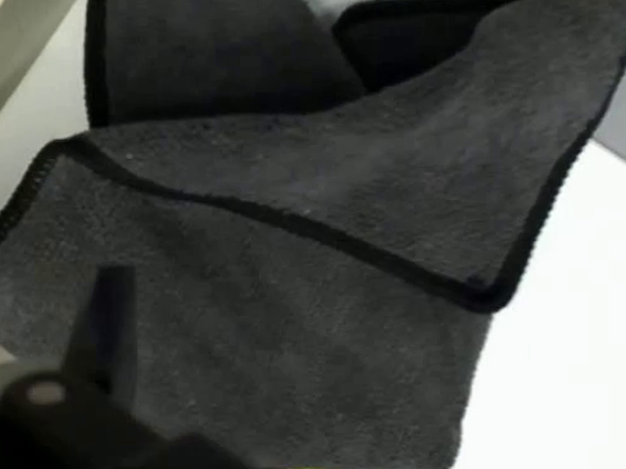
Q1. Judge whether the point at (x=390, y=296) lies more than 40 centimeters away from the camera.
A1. No.

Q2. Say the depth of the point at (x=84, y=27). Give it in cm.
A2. 30.1 centimeters.

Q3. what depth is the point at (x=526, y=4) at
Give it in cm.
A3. 27.5 centimeters.

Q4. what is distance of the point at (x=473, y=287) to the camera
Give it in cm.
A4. 27.6 centimeters.

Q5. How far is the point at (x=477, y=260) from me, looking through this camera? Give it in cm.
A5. 27.5 centimeters.

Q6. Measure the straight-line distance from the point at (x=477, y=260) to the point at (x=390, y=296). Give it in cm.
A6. 2.7 centimeters.

